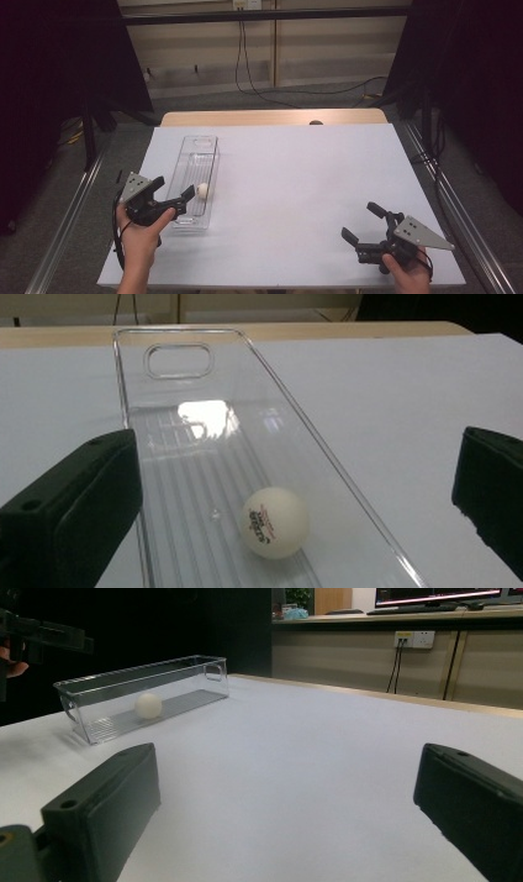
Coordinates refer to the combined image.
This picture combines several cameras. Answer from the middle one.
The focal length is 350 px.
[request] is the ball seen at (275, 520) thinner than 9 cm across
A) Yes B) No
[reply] A
